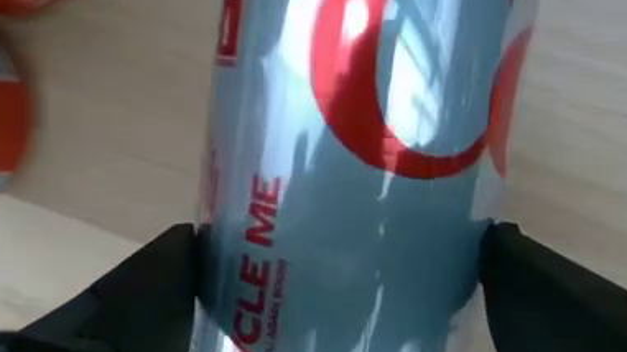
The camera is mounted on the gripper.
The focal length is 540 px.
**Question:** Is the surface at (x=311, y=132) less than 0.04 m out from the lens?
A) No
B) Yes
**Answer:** A) No

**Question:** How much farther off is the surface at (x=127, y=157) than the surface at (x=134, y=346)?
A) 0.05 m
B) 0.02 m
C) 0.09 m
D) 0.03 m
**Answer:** C) 0.09 m

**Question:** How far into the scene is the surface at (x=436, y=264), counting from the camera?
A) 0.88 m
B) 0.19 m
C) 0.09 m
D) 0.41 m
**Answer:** C) 0.09 m

